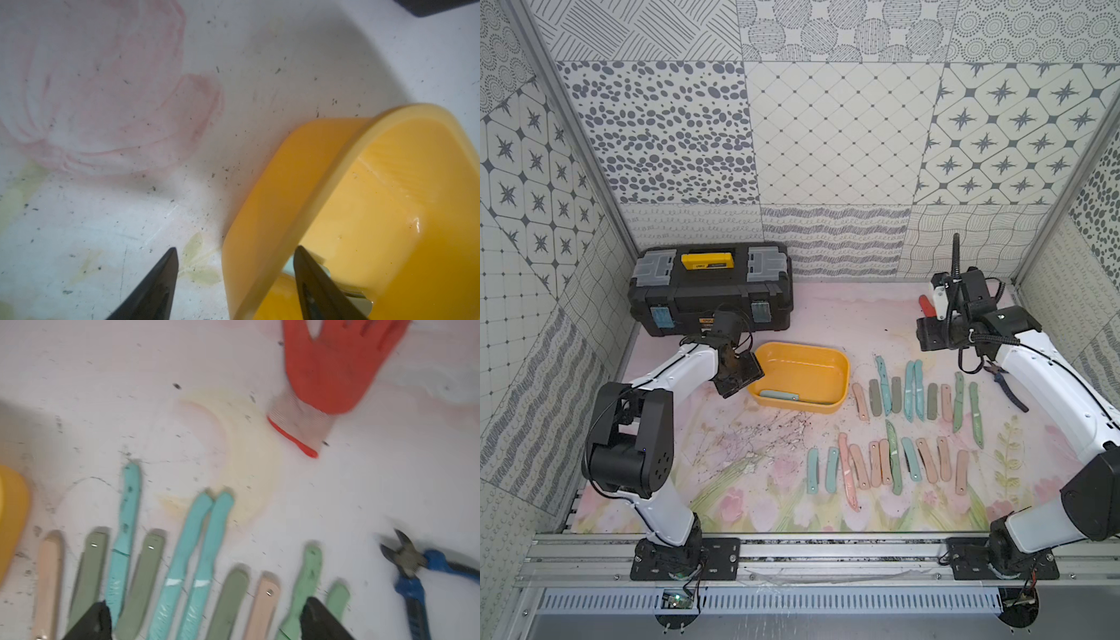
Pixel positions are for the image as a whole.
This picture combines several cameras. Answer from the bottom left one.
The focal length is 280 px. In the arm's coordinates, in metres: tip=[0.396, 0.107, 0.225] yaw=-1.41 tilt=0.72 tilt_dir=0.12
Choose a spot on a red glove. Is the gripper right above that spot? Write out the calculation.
Red glove: at (338, 354)
Going straight down, the gripper lands at: (195, 563)
Error right in the image ≈ 0.160 m
Error up in the image ≈ 0.216 m
Image right, in the arm's axes = (cos(yaw), sin(yaw)) = (cos(-1.41), sin(-1.41)) = (0.160, -0.987)
Image up, in the arm's axes = (-sin(yaw), cos(yaw)) = (0.987, 0.160)
Move = error right × image right + error up × image up = 0.160 × (0.160, -0.987) + 0.216 × (0.987, 0.160) = (0.239, -0.123) m
Goal = tip + move = (0.396, 0.107) + (0.239, -0.123) = (0.635, -0.016) m
Distance to move = √(0.239² + (-0.123)²) = 0.269 m
Lined up (within 0.02 m)? 0.269 ≥ 0.02, so no
